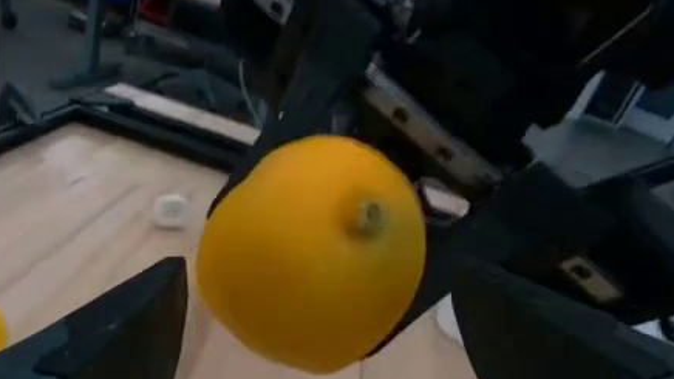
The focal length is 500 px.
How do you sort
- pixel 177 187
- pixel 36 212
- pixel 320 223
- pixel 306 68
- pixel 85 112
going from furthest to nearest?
1. pixel 85 112
2. pixel 177 187
3. pixel 36 212
4. pixel 306 68
5. pixel 320 223

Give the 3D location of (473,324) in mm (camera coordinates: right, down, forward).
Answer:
(26, 26, 99)

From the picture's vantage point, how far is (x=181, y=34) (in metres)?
3.33

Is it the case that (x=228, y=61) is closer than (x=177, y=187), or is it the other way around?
(x=177, y=187)

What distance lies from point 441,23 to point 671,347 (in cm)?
12.4

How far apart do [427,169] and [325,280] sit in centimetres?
10.1

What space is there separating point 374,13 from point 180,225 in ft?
1.11

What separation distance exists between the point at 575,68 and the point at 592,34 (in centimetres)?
1.3

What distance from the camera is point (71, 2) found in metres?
3.89

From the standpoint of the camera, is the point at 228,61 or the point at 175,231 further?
the point at 228,61

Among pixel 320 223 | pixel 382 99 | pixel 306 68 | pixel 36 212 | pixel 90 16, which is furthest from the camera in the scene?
pixel 90 16

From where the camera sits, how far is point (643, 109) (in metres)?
4.42

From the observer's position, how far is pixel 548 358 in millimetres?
78

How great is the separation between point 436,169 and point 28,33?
12.553ft

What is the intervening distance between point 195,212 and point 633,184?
15.90 inches

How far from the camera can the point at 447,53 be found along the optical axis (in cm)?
17.1

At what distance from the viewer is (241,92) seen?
325.4 centimetres

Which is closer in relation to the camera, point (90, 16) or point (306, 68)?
point (306, 68)

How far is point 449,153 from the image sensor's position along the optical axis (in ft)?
0.59

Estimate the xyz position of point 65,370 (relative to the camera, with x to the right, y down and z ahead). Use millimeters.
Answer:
(-33, 22, 57)

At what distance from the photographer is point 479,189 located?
0.18m

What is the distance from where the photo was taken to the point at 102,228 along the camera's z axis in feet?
1.38

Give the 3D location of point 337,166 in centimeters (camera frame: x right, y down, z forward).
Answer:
(0.0, -0.5, 11.0)
